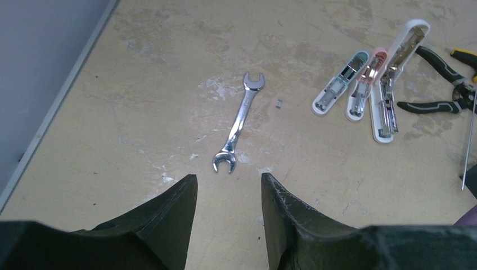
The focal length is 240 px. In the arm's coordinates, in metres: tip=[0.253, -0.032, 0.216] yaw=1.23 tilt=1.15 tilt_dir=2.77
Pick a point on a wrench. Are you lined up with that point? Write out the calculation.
Wrench: at (225, 156)
Where the gripper would land if lowered vertically: (226, 200)
Offset right in the image ~ -0.002 m
Offset up in the image ~ 0.063 m
Image right, in the arm's axes = (cos(yaw), sin(yaw)) = (cos(1.23), sin(1.23)) = (0.334, 0.942)
Image up, in the arm's axes = (-sin(yaw), cos(yaw)) = (-0.942, 0.334)
Move = offset right * image right + offset up * image up = -0.002 * (0.334, 0.942) + 0.063 * (-0.942, 0.334) = (-0.060, 0.019) m
Goal = tip + move = (0.253, -0.032) + (-0.060, 0.019) = (0.193, -0.013) m
Distance to move = sqrt((-0.060)**2 + 0.019**2) = 0.063 m
Lined up (within 0.02 m)? 0.063 >= 0.02, so no
